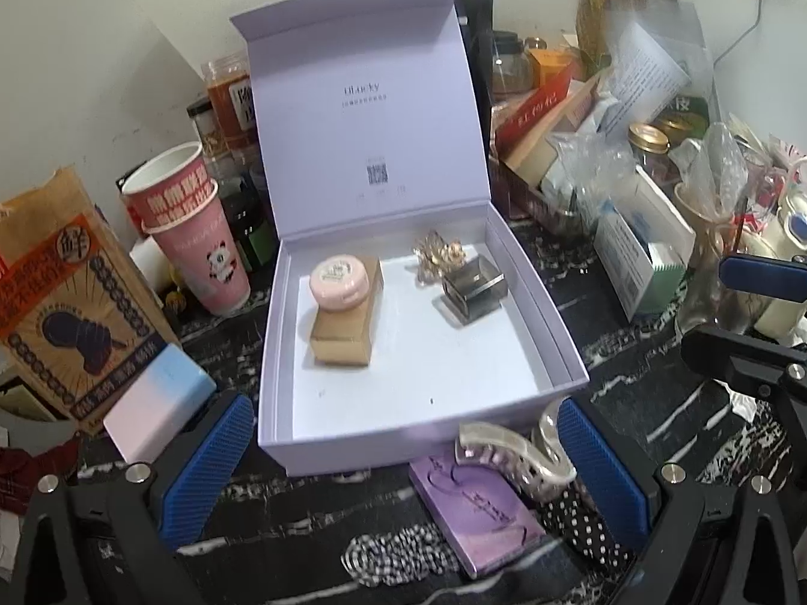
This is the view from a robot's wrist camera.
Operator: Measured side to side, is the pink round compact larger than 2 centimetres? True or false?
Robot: True.
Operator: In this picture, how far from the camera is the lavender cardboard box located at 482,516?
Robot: 18.5 centimetres.
